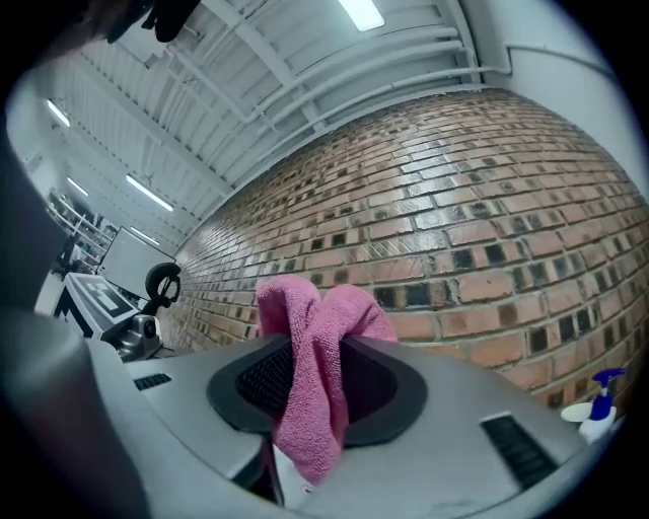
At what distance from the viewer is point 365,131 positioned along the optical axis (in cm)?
73.7

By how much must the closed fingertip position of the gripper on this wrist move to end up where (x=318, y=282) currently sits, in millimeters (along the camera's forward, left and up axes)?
(312, -1, -18)

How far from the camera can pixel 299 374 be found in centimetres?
8.5

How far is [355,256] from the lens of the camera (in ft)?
1.300

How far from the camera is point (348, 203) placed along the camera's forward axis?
1.674 feet

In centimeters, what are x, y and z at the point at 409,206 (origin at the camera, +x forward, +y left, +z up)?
(37.7, -24.3, 13.9)

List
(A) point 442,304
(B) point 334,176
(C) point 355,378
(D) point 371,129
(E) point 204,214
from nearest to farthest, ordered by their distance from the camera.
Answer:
(C) point 355,378, (A) point 442,304, (B) point 334,176, (D) point 371,129, (E) point 204,214

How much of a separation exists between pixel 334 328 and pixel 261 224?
0.805 metres

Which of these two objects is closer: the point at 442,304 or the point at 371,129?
the point at 442,304

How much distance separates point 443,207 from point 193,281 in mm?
1643

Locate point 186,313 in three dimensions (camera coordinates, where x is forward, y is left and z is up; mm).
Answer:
(892, 1019, -433)

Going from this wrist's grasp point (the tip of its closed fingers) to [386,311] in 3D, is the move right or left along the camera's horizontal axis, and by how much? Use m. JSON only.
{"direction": "right", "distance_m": 0.144}

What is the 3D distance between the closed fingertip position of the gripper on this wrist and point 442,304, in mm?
277

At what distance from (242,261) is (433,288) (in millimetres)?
764

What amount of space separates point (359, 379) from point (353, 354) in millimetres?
16

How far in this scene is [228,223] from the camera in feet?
3.880

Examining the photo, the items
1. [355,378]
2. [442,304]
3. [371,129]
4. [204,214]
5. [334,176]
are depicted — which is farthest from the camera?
[204,214]

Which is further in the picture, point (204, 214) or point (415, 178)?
point (204, 214)

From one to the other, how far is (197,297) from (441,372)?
1255 millimetres

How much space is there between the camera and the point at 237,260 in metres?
0.751

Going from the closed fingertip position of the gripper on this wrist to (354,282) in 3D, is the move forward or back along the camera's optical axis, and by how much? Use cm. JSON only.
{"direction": "forward", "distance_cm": 25.7}

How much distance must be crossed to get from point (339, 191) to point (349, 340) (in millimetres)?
575

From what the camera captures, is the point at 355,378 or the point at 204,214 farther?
the point at 204,214

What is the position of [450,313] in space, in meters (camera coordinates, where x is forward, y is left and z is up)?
(0.225, -0.242, -0.107)

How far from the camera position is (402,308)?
28.0 centimetres

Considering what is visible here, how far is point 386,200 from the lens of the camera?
1.404 ft

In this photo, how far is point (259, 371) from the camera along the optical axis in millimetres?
61
